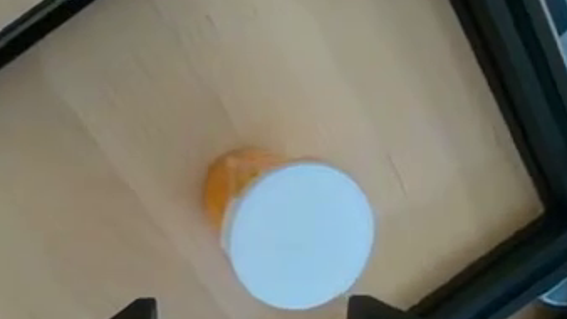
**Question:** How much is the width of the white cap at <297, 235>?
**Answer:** Looks like 0.044 metres.

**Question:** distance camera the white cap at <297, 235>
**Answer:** Its depth is about 0.158 metres.

